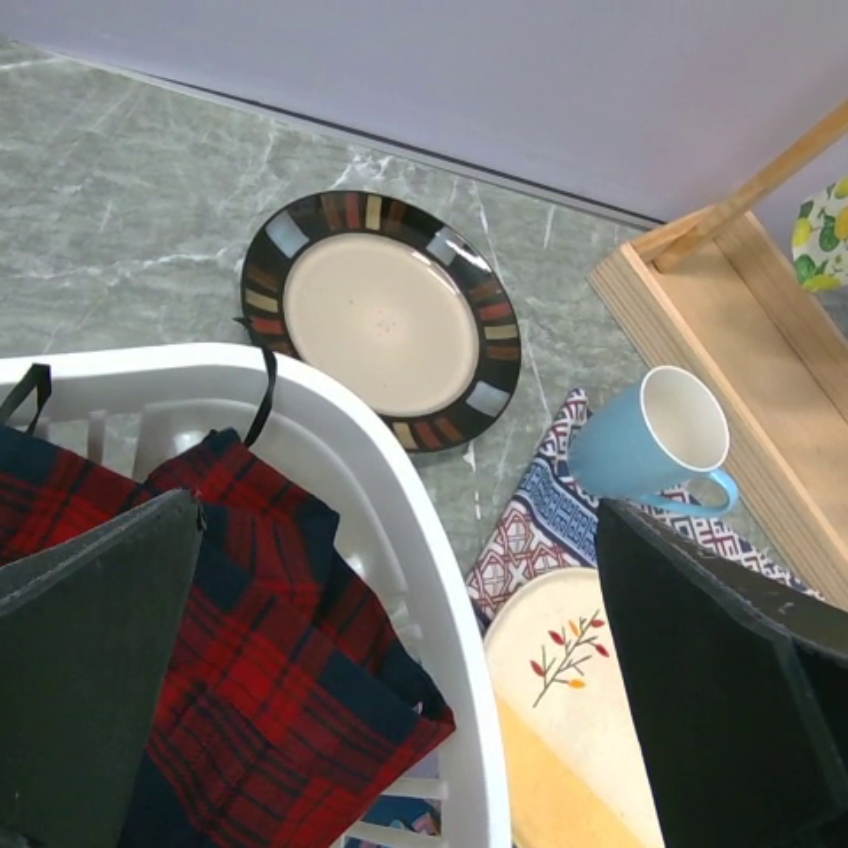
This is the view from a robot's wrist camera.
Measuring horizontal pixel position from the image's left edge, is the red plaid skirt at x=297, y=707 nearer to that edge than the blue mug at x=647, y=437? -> yes
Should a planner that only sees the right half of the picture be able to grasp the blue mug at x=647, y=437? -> yes
